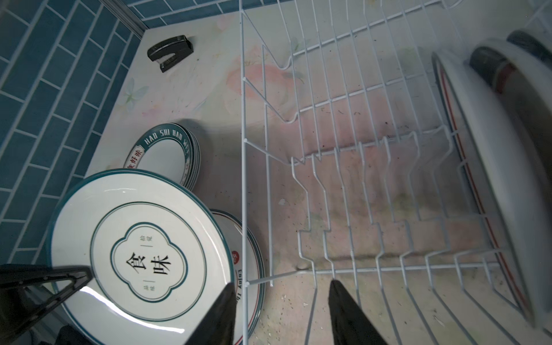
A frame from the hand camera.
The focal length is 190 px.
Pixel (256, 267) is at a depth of 0.28 m.
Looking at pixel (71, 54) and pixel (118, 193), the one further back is pixel (71, 54).
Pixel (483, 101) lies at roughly 0.10 m from the camera.
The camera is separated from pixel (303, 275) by 0.27 m.
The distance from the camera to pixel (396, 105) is 0.29 m.
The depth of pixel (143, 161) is 0.41 m.
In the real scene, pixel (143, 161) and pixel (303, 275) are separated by 0.38 m, point to point.
